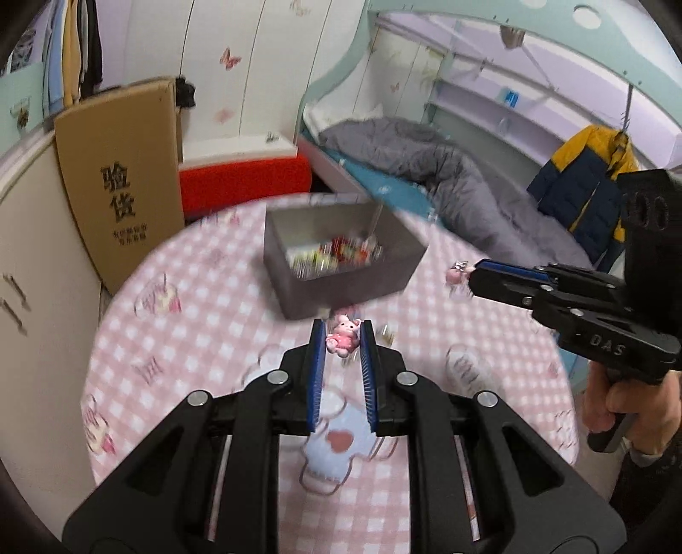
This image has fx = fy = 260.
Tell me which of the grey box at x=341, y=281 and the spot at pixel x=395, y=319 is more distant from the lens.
The spot at pixel x=395, y=319 lies farther out.
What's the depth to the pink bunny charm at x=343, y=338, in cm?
Depth: 12.0 centimeters.
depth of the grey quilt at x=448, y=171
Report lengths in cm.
Roughly 107.0 centimeters from the viewpoint.
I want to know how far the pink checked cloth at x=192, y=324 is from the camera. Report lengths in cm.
Around 20.4 centimeters.
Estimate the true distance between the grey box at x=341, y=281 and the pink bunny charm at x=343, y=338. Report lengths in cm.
10.1 centimeters or so.
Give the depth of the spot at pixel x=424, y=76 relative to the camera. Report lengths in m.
I'd estimate 1.646 meters.
